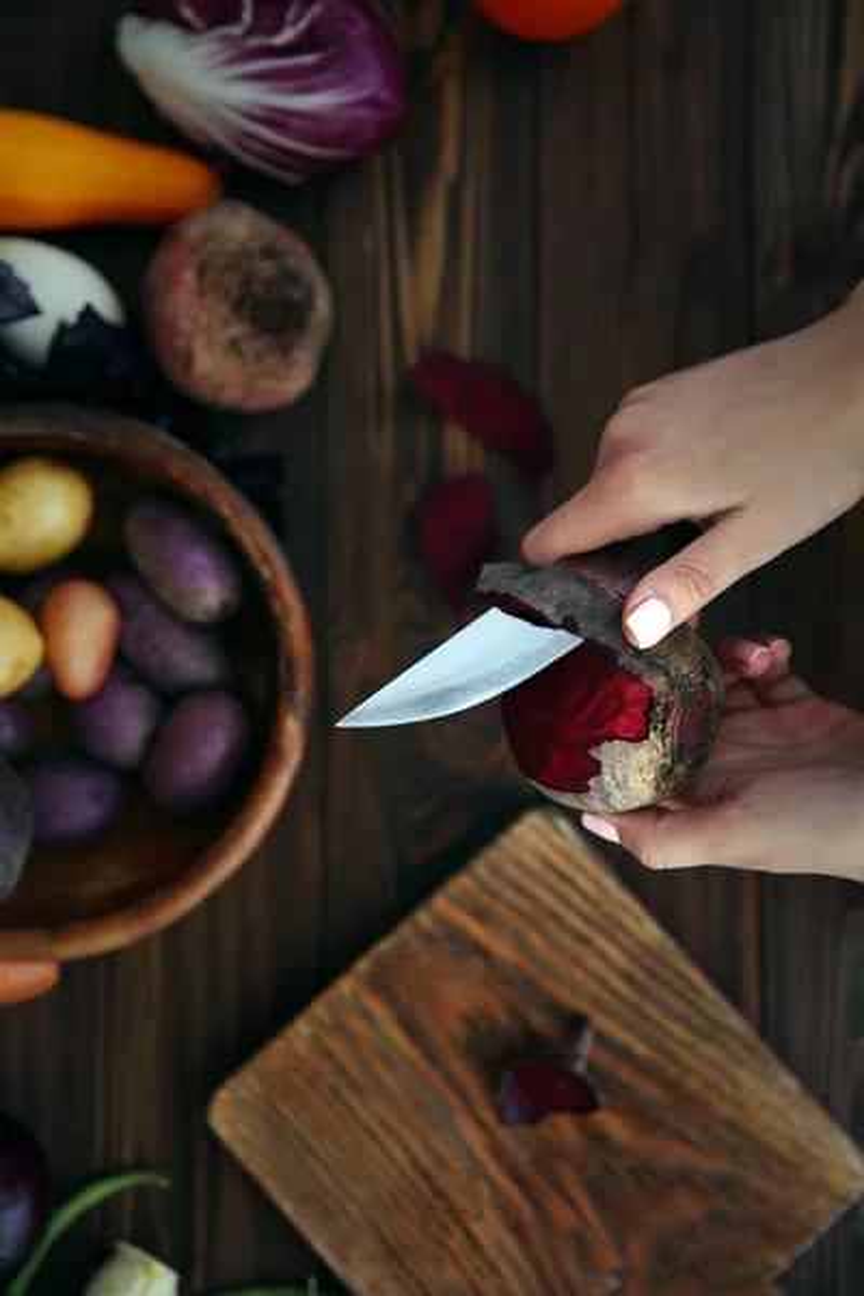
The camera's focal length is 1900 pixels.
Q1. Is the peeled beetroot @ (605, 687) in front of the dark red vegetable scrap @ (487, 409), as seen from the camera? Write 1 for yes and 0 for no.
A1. 1

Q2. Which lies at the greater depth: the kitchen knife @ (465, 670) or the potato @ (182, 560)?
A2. The potato

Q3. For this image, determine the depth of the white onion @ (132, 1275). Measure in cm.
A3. Around 84.8 cm

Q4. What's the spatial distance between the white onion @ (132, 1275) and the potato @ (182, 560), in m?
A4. Around 0.322 m

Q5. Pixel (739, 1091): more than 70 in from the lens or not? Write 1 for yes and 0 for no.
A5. 0

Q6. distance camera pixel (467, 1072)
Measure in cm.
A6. Around 86.8 cm

